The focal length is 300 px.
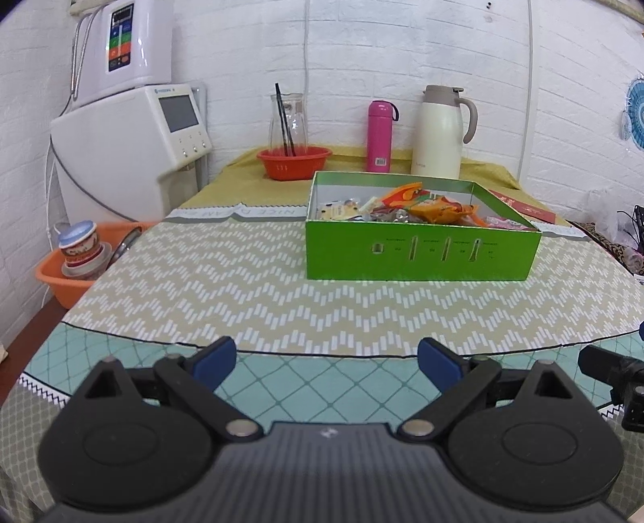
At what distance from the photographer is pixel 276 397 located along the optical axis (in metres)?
0.198

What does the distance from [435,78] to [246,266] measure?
72.0cm

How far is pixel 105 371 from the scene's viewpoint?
0.229 ft

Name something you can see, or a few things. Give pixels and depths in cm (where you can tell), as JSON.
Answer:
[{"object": "glass carafe", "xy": [288, 121]}, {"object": "table", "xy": [201, 282], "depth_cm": 31.7}]

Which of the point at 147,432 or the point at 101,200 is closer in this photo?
the point at 147,432

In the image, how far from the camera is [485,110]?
701 millimetres

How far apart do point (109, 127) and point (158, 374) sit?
75.4 centimetres

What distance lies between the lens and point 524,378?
0.077m

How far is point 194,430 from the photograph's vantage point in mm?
54

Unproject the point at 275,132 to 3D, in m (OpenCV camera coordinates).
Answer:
(-0.132, -0.319, 0.650)

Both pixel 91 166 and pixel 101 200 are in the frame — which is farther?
pixel 101 200

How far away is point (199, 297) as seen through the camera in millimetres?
293

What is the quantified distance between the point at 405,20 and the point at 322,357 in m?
0.843

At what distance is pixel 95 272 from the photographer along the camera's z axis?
0.536 meters

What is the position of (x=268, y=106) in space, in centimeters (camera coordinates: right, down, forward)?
(-17.4, -44.6, 72.8)

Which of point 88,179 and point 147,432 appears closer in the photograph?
point 147,432

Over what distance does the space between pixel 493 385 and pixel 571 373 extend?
0.706 ft

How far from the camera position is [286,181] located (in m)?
0.673
